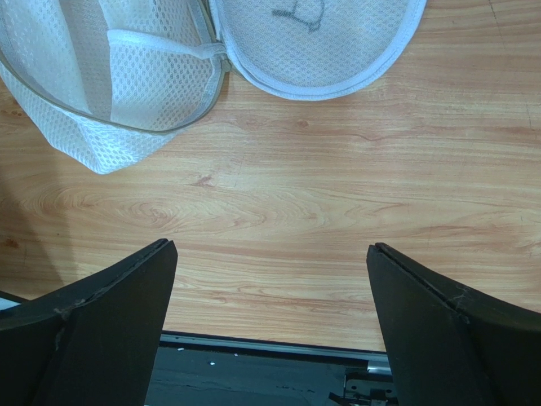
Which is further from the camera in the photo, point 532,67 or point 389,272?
point 532,67

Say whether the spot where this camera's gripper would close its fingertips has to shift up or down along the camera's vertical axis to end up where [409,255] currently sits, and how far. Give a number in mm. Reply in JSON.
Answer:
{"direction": "down", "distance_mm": 35}

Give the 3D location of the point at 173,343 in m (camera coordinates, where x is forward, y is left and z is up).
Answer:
(0.464, 0.124, -0.180)

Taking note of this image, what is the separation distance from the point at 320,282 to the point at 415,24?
0.253 metres

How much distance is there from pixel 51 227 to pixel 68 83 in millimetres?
199

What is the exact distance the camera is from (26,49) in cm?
26.3

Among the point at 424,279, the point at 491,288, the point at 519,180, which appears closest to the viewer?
the point at 424,279

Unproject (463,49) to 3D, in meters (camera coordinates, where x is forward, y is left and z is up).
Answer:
(0.270, -0.145, 0.115)

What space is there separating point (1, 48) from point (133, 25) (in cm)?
9.3

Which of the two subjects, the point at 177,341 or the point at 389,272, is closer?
the point at 389,272

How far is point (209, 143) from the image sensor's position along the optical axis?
0.335m

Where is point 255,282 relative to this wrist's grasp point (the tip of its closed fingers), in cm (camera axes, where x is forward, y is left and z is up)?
(24.8, 1.6, -7.0)

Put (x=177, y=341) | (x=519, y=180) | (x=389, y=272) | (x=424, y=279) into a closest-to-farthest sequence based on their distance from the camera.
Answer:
(x=424, y=279), (x=389, y=272), (x=519, y=180), (x=177, y=341)

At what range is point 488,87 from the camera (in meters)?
0.279

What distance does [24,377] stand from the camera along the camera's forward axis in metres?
0.061

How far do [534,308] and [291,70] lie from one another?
0.332 m

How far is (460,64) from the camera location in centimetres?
27.5

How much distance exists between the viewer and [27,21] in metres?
0.258

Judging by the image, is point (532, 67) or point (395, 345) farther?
point (532, 67)

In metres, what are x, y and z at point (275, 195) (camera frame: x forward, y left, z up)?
(0.348, -0.005, 0.007)

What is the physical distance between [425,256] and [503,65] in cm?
17.8

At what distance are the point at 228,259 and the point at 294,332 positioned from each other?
12.1cm

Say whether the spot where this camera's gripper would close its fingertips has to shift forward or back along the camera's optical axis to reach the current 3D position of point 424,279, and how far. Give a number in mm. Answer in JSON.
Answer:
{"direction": "back", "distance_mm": 55}

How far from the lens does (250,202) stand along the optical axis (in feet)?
1.167

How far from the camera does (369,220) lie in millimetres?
344

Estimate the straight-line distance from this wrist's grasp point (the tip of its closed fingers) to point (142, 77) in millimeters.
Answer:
181

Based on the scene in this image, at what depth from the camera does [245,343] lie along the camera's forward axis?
0.444 m
